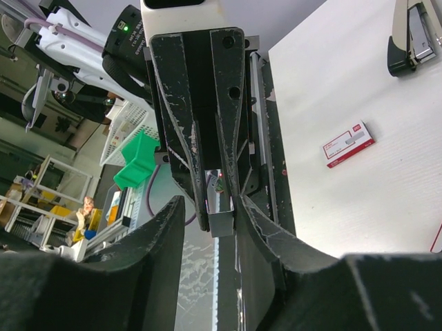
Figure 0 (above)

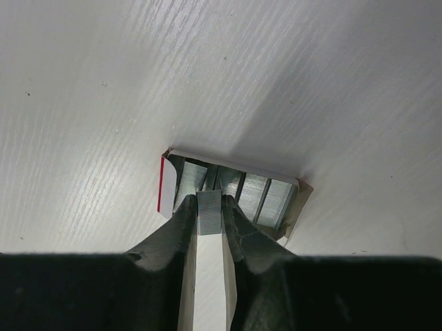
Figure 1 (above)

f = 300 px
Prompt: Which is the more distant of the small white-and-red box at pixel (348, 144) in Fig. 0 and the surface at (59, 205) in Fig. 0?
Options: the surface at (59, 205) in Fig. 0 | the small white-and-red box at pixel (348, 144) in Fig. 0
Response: the surface at (59, 205) in Fig. 0

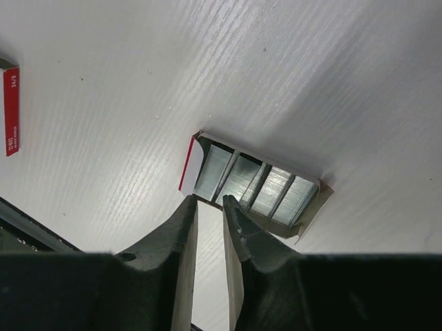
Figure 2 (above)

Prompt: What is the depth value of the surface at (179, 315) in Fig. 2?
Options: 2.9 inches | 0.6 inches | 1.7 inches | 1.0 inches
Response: 2.9 inches

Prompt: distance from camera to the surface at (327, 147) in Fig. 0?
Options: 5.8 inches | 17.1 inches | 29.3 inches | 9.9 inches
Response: 17.1 inches

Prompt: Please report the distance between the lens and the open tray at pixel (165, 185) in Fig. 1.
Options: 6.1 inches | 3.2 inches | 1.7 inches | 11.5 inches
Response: 6.1 inches

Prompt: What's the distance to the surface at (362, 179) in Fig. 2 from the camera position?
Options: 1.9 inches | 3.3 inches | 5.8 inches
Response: 5.8 inches

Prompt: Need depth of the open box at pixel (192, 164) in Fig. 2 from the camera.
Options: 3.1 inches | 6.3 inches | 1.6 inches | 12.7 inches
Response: 6.3 inches

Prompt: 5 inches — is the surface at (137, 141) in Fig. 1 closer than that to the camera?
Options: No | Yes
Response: No

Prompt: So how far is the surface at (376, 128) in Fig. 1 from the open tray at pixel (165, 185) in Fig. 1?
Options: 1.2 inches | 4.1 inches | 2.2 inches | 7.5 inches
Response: 4.1 inches

